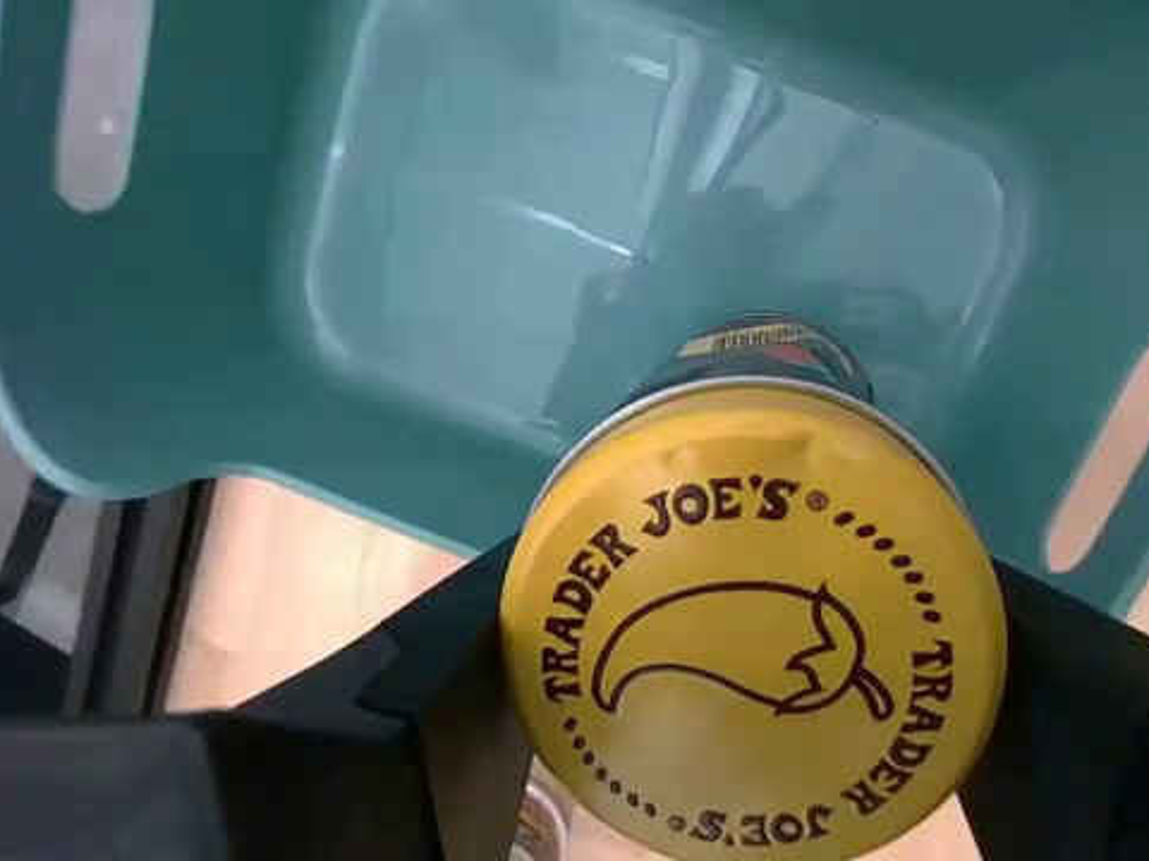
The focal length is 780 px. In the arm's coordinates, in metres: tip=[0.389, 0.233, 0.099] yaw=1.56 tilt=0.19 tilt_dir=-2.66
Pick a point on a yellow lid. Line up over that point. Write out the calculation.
Yellow lid: pixel (750, 625)
Where the gripper would land: (726, 573)
Gap right in the picture ≈ 0.002 m
Gap up in the picture ≈ 0.009 m, after correcting for the viewing angle (in raw pixels, the point is below the landing spot)
Picture right, in the arm's axes = (cos(yaw), sin(yaw)) = (cos(1.56), sin(1.56)) = (0.011, 1.000)
Picture up, in the arm's axes = (-sin(yaw), cos(yaw)) = (-1.000, 0.011)
Move = gap right × picture right + gap up × picture up = 0.002 × (0.011, 1.000) + 0.009 × (-1.000, 0.011) = (-0.009, 0.002) m
Goal = tip + move = (0.389, 0.233) + (-0.009, 0.002) = (0.380, 0.235) m
Length of the move = √((-0.009)² + 0.002²) = 0.009 m
Already lined up (within 0.02 m)? 0.009 < 0.02, so yes
